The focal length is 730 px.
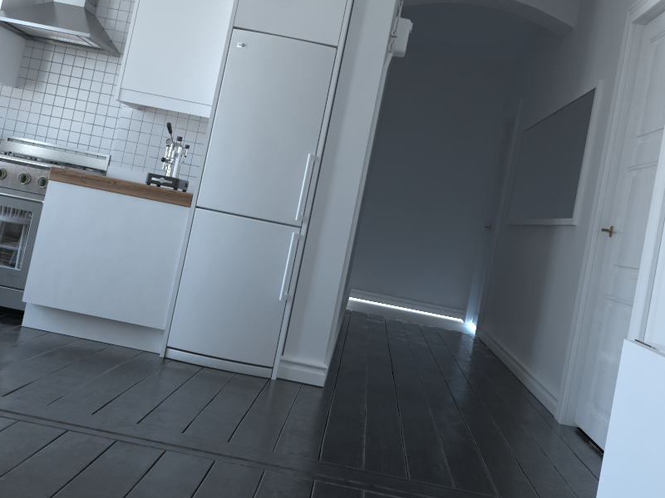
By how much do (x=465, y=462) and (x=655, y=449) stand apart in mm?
1526

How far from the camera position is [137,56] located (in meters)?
4.25

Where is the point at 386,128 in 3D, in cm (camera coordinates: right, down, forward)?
(66, -146, 872)

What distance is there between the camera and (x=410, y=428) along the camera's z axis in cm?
350

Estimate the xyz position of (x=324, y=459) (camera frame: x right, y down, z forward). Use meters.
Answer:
(-0.03, 0.79, 2.85)

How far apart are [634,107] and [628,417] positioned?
8.78ft

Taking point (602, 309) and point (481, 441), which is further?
point (602, 309)

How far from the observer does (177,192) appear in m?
3.95

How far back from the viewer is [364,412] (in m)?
3.64

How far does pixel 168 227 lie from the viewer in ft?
13.0

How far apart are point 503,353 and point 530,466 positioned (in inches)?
112

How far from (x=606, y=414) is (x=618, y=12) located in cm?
249

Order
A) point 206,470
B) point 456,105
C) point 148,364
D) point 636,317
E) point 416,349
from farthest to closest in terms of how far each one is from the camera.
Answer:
1. point 456,105
2. point 416,349
3. point 148,364
4. point 636,317
5. point 206,470

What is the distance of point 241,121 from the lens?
12.8ft

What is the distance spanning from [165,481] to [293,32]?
2.44 m

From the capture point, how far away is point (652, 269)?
324 centimetres

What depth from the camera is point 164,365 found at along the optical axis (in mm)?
3826

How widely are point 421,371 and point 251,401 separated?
1801 millimetres

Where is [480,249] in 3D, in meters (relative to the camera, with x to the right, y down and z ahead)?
(1.69, 0.00, 8.36)

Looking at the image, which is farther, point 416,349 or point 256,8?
point 416,349

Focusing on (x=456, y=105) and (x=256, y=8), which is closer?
(x=256, y=8)

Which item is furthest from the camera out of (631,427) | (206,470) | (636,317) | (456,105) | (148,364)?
(456,105)

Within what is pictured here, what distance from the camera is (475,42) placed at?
788cm
